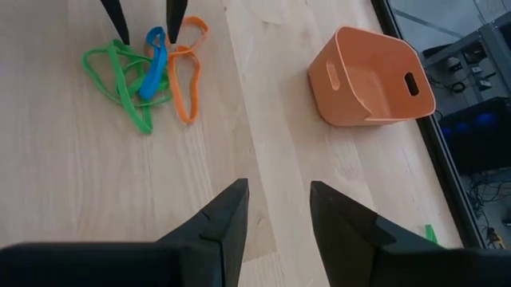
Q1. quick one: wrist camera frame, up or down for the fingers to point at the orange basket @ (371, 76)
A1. up

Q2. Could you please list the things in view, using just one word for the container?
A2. Bin

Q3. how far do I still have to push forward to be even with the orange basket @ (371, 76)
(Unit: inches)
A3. 11.2 in

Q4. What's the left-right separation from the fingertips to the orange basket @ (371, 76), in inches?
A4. 6.1 in to the right

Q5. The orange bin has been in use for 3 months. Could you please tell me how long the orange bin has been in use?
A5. 3 months

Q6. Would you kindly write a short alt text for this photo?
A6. A wrist-camera view of a wooden surface with an orange bin and some green, orange and blue items near a second gripper.

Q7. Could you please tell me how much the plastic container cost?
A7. I can't tell its price from the photo.

